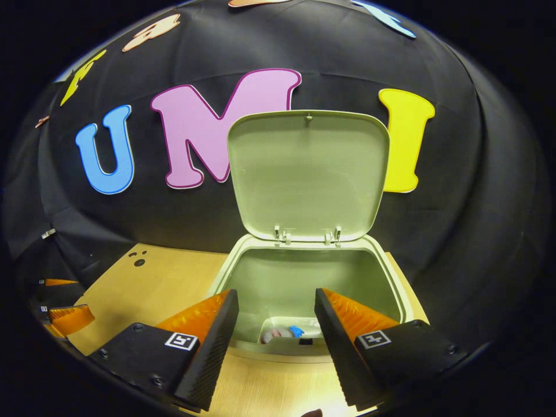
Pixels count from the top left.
- sensor-to-point at (x=237, y=253) distance: 0.247 meters
- farther from viewpoint the point at (x=337, y=317) vs the point at (x=335, y=272): the point at (x=335, y=272)
- the point at (x=190, y=311) observed depth: 0.093 meters
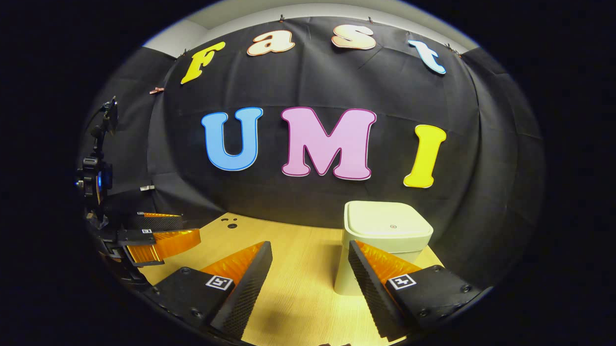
- sensor-to-point at (x=366, y=253) distance: 0.110 meters
- farther from viewpoint the point at (x=439, y=174) vs the point at (x=329, y=283): the point at (x=439, y=174)
- the point at (x=204, y=144) observed depth: 0.637 meters
